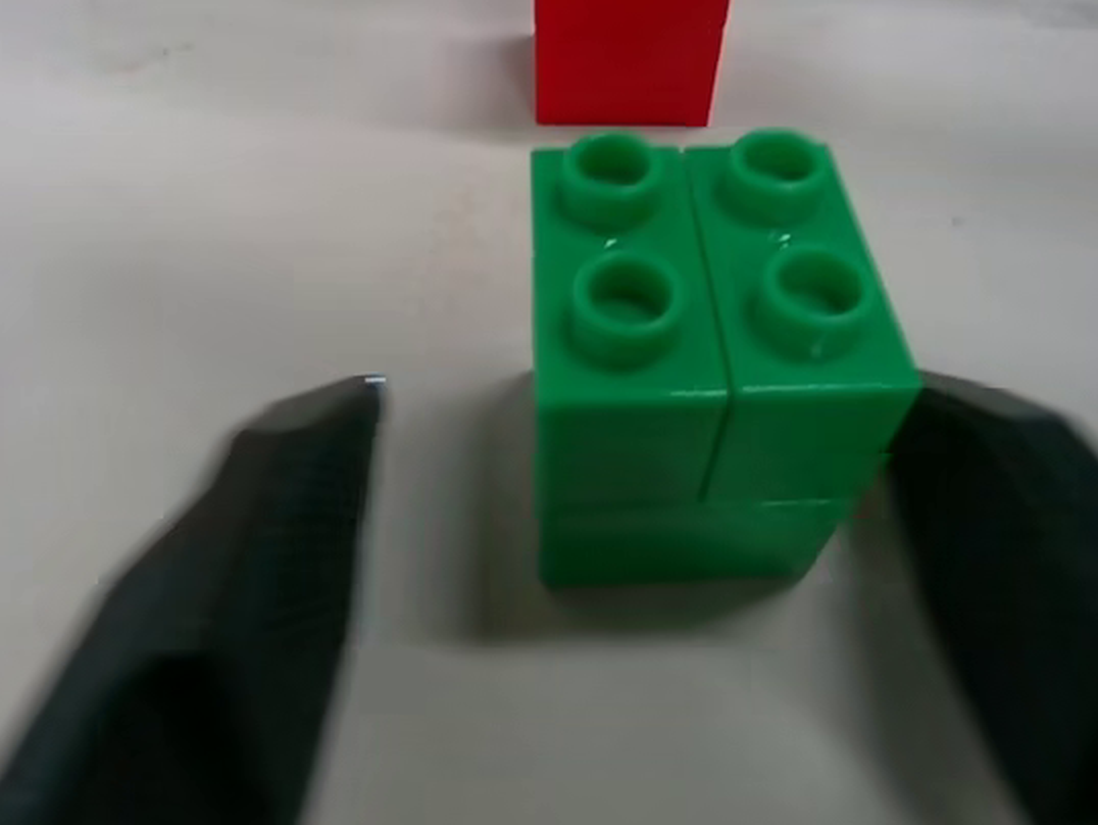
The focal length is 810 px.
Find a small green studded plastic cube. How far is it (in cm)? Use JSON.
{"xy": [625, 335], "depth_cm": 6.4}
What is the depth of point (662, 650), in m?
0.09
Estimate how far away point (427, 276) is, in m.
0.12
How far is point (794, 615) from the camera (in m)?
0.09
